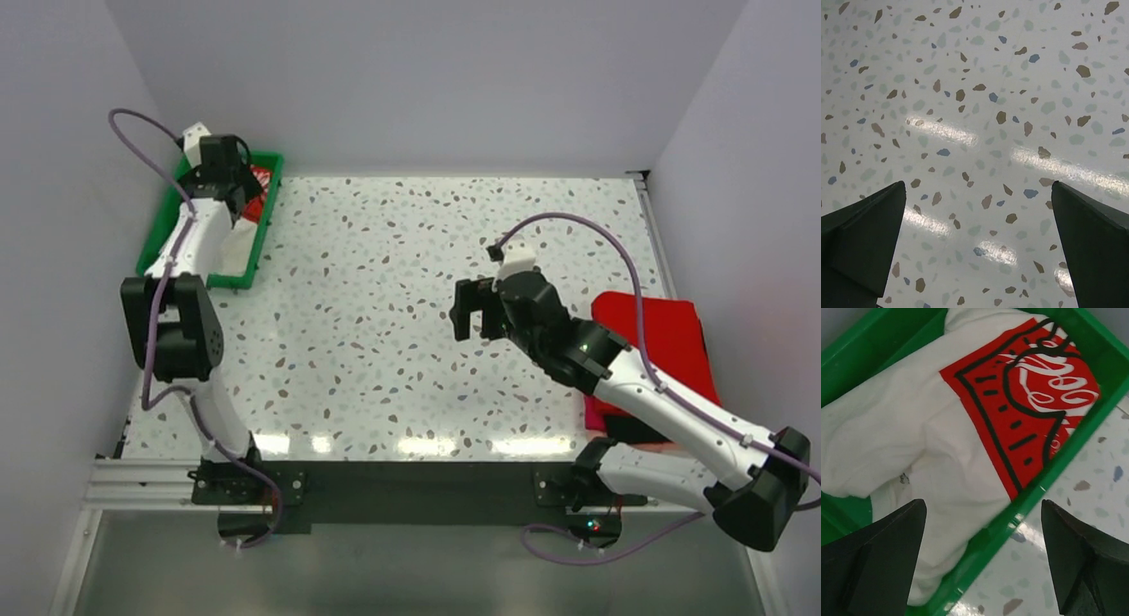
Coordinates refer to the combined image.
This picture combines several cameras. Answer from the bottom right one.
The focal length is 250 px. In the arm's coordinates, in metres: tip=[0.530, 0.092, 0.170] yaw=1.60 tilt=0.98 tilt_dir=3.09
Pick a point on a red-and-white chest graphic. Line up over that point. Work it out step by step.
Red-and-white chest graphic: at (1031, 385)
Going straight down, the gripper lands at: (973, 502)
Error right in the picture ≈ 0.060 m
Error up in the picture ≈ 0.125 m
Picture right, in the arm's axes = (cos(yaw), sin(yaw)) = (cos(1.60), sin(1.60)) = (-0.029, 1.000)
Picture up, in the arm's axes = (-sin(yaw), cos(yaw)) = (-1.000, -0.029)
Move = error right · picture right + error up · picture up = 0.060 · (-0.029, 1.000) + 0.125 · (-1.000, -0.029) = (-0.127, 0.056) m
Goal = tip + move = (0.530, 0.092) + (-0.127, 0.056) = (0.403, 0.148) m
Length of the move = √((-0.127)² + 0.056²) = 0.139 m
Lined up to begin with (within 0.02 m)? 0.139 ≥ 0.02, so no
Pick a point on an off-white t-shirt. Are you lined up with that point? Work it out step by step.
Off-white t-shirt: at (902, 437)
Going straight down, the gripper lands at: (973, 502)
Error right in the picture ≈ -0.071 m
Error up in the picture ≈ 0.064 m
Picture right, in the arm's axes = (cos(yaw), sin(yaw)) = (cos(1.60), sin(1.60)) = (-0.029, 1.000)
Picture up, in the arm's axes = (-sin(yaw), cos(yaw)) = (-1.000, -0.029)
Move = error right · picture right + error up · picture up = -0.071 · (-0.029, 1.000) + 0.064 · (-1.000, -0.029) = (-0.062, -0.073) m
Goal = tip + move = (0.530, 0.092) + (-0.062, -0.073) = (0.468, 0.019) m
Length of the move = √((-0.062)² + (-0.073)²) = 0.096 m
Lined up (within 0.02 m)? 0.096 ≥ 0.02, so no
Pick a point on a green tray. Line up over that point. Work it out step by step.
Green tray: at (1088, 417)
Going straight down, the gripper lands at: (973, 502)
Error right in the picture ≈ 0.122 m
Error up in the picture ≈ 0.090 m
Picture right, in the arm's axes = (cos(yaw), sin(yaw)) = (cos(1.60), sin(1.60)) = (-0.029, 1.000)
Picture up, in the arm's axes = (-sin(yaw), cos(yaw)) = (-1.000, -0.029)
Move = error right · picture right + error up · picture up = 0.122 · (-0.029, 1.000) + 0.090 · (-1.000, -0.029) = (-0.094, 0.119) m
Goal = tip + move = (0.530, 0.092) + (-0.094, 0.119) = (0.436, 0.211) m
Length of the move = √((-0.094)² + 0.119²) = 0.152 m
Lined up to begin with (within 0.02 m)? 0.152 ≥ 0.02, so no
